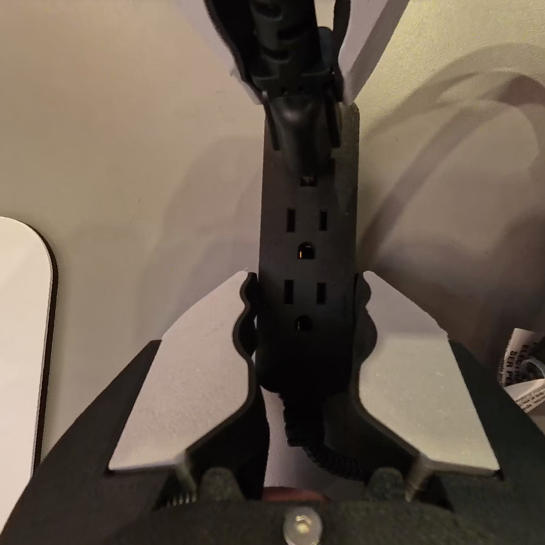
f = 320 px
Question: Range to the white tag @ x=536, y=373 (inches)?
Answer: 4.4 in.

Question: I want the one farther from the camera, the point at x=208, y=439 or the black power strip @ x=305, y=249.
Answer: That's the black power strip @ x=305, y=249.

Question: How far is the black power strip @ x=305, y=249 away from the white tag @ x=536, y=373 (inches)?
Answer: Around 4.1 in.

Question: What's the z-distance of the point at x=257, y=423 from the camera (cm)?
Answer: Looks like 7.5 cm.

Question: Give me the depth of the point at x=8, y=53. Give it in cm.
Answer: 19.5 cm or so.

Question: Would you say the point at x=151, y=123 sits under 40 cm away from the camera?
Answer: Yes

